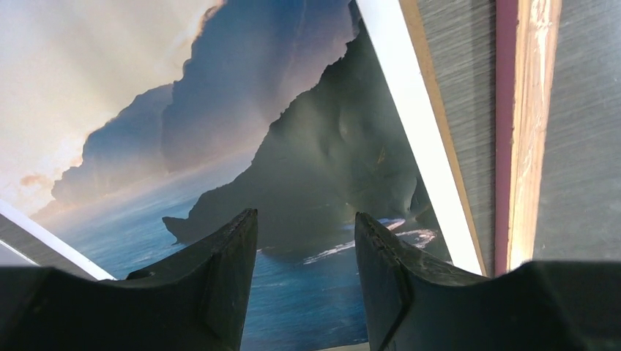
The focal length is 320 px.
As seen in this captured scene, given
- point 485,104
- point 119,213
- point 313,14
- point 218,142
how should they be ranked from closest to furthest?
point 313,14, point 485,104, point 218,142, point 119,213

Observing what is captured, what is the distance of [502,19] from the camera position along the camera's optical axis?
0.435 feet

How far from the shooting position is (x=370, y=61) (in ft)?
0.486

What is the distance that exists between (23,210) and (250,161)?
17.8 cm

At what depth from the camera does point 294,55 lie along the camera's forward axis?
0.148 metres

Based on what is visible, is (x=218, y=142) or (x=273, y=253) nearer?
(x=218, y=142)

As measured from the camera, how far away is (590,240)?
0.216 m

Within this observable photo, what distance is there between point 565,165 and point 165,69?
0.734 feet

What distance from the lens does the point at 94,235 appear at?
238 millimetres

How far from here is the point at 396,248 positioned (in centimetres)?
9.6

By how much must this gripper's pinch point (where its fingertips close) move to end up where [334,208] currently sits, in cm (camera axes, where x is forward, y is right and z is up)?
(5.8, 1.8, -0.3)

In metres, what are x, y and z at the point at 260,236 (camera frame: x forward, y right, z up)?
(0.228, -0.036, -0.042)

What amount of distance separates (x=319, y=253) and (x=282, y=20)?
0.160 m

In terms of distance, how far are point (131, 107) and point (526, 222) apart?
23.9 centimetres

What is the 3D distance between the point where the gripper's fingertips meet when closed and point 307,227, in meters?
0.072

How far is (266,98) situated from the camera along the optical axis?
0.163 metres

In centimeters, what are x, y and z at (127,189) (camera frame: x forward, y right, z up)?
(20.6, -12.0, -0.7)

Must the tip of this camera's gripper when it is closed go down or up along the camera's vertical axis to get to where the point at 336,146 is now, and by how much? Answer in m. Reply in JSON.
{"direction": "up", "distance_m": 0.035}

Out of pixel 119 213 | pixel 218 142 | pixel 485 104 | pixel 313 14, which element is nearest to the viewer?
pixel 313 14

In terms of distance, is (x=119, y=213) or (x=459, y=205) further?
(x=119, y=213)

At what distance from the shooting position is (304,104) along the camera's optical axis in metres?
0.164

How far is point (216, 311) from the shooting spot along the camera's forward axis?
84 millimetres

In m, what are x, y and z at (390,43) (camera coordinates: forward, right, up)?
(0.143, 0.037, 0.061)

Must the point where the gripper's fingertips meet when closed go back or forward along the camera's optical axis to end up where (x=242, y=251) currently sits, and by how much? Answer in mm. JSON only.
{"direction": "back", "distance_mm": 35}

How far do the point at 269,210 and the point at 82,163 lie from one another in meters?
0.121

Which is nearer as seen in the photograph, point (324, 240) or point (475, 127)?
point (475, 127)

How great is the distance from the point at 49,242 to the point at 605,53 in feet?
1.215
